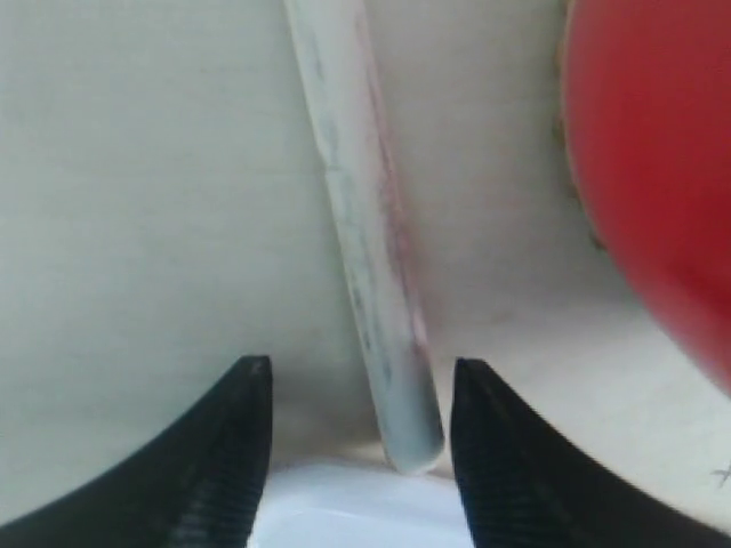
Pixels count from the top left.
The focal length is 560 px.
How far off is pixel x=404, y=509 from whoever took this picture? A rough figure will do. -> 13 centimeters
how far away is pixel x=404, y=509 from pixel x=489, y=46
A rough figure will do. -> 11 centimeters
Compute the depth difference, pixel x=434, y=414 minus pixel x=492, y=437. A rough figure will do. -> 3 centimeters
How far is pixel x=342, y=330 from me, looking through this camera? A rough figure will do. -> 12 centimeters
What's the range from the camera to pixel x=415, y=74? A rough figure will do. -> 11 centimeters
